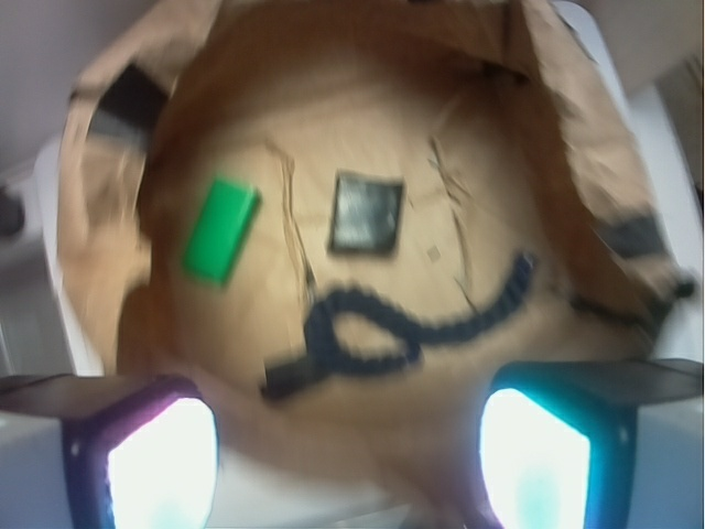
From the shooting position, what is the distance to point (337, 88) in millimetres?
238

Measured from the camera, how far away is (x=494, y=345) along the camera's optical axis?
8.86 inches

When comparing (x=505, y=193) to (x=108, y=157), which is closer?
(x=108, y=157)

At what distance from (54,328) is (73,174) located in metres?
0.170

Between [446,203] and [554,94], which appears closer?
[554,94]

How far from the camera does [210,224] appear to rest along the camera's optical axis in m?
0.226

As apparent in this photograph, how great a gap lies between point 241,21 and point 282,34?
31 mm

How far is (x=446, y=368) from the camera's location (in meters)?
0.227

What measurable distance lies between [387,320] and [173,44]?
0.606 ft

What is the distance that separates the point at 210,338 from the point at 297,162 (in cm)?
12.8

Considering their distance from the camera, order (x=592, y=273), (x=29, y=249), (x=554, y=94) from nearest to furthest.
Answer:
(x=554, y=94), (x=592, y=273), (x=29, y=249)

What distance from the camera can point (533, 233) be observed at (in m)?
0.231

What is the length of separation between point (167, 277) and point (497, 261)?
0.699 feet

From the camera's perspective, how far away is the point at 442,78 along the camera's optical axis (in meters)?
0.236

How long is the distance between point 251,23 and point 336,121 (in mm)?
77

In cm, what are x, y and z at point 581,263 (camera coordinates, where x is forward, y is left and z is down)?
(20.9, -14.7, -0.4)

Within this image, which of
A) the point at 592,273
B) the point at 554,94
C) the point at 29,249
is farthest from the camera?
the point at 29,249

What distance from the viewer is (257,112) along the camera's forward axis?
0.778ft

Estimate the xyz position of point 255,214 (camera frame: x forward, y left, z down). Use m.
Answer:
(0.235, 0.052, -0.036)

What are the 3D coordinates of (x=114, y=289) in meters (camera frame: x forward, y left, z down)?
(0.134, 0.084, 0.007)

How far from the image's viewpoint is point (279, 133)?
9.41 inches

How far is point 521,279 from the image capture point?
22.6 centimetres
